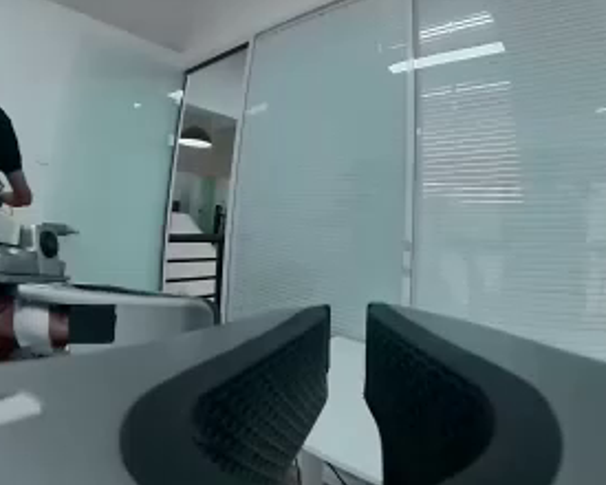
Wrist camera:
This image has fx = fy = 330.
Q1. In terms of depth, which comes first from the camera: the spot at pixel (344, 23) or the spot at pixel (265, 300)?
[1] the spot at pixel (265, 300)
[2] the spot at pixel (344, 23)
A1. 2

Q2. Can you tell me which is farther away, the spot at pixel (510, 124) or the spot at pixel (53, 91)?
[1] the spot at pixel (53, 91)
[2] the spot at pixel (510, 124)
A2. 1

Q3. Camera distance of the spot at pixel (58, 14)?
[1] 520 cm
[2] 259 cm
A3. 2

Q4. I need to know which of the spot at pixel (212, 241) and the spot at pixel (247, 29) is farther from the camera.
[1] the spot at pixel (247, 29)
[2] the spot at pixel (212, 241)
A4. 2

